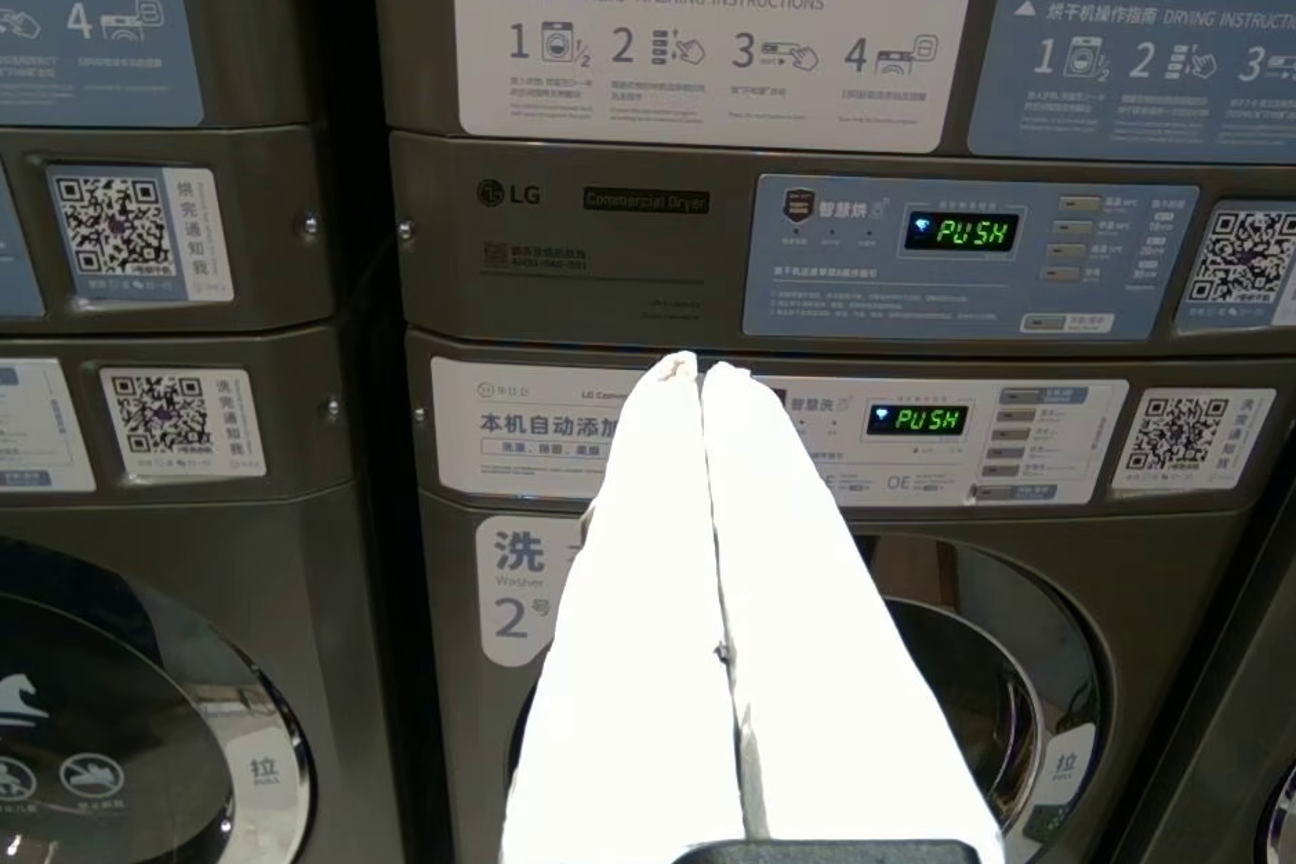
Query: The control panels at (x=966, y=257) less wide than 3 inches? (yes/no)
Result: no
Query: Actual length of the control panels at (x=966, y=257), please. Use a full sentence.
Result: Judging from the image, the control panels at (x=966, y=257) is about 11.1 inches long.
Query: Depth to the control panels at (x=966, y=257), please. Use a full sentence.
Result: Seen from the camera, the control panels at (x=966, y=257) lies at a depth of 22.5 inches.
